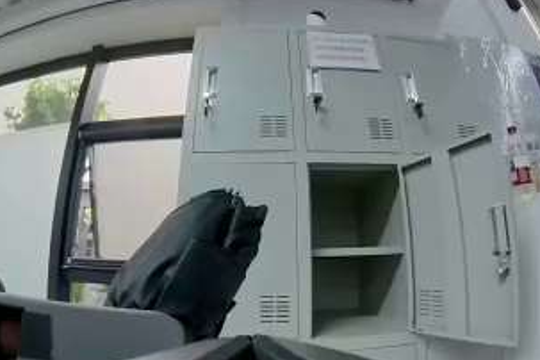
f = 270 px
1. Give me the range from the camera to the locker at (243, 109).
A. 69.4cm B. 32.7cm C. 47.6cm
A
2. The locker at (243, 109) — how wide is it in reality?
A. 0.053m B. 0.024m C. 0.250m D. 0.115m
C
